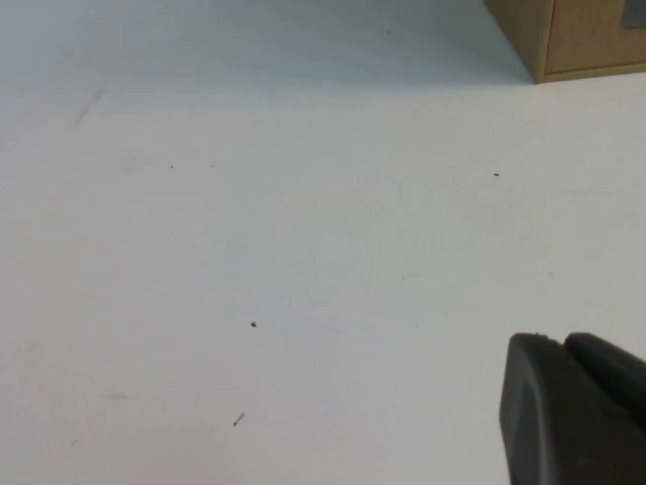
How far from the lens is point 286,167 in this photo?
0.34 meters

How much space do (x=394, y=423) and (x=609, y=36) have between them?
0.26 metres

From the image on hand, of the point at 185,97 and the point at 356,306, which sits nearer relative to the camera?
the point at 356,306

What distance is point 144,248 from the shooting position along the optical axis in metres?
0.31

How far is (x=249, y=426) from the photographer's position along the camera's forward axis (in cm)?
24.1

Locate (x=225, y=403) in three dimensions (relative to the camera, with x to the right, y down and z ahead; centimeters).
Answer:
(-3.7, 6.2, 24.9)

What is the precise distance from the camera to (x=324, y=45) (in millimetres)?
439

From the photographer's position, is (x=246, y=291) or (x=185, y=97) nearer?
(x=246, y=291)

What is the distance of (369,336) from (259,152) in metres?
0.14

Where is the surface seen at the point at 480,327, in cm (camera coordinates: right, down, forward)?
(7.0, 3.3, 26.1)

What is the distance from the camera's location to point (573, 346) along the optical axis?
0.11 m

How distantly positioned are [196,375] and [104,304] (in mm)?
64

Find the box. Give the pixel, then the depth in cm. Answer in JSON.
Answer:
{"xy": [579, 36], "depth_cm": 35.2}

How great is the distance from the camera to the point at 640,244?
0.28 meters

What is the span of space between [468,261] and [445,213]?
3.3 cm

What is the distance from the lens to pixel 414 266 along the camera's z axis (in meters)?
0.29

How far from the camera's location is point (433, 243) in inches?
11.65

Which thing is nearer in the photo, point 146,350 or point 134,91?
point 146,350
